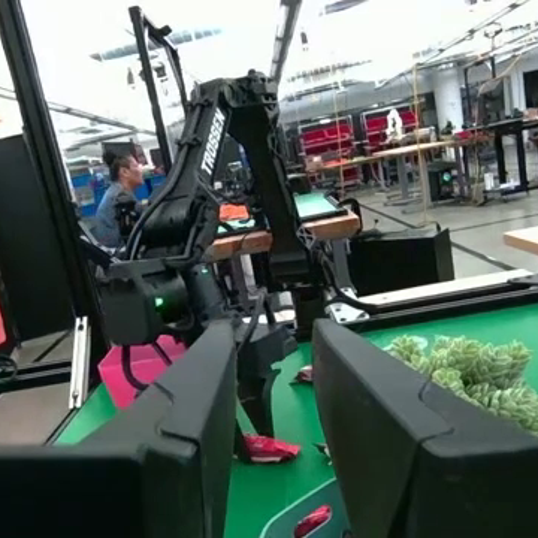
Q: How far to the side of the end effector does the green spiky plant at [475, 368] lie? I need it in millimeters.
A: 150 millimeters right
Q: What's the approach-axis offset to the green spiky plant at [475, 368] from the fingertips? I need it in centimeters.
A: 17.0 centimeters
